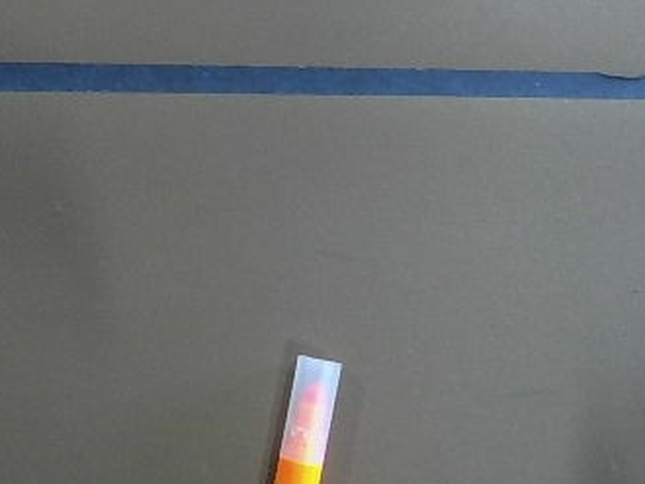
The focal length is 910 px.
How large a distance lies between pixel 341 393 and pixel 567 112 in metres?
0.135

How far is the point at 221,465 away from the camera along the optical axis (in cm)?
31.4

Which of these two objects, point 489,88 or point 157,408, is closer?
point 157,408

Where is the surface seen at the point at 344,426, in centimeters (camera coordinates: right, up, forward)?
(0.8, -6.6, 32.1)

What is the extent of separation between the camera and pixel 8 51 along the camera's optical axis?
0.314 metres

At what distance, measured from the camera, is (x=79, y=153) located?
0.315 meters

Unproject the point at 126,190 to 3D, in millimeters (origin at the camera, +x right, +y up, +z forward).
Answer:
(-68, 18, 316)

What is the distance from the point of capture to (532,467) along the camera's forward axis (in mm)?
330

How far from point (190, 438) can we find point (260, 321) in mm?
47

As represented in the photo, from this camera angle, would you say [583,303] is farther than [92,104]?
Yes

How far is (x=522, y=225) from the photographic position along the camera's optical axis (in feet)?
1.103

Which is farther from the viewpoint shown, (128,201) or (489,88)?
(489,88)

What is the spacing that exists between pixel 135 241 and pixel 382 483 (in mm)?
122

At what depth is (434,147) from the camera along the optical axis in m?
0.334

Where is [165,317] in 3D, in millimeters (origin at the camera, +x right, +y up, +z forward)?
(-55, -26, 315)

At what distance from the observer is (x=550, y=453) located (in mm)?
331

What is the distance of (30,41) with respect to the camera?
0.315 metres

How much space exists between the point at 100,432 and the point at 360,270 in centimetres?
10.7

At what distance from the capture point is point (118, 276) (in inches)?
12.34

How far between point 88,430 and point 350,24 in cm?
17.1

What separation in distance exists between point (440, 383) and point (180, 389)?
0.305ft
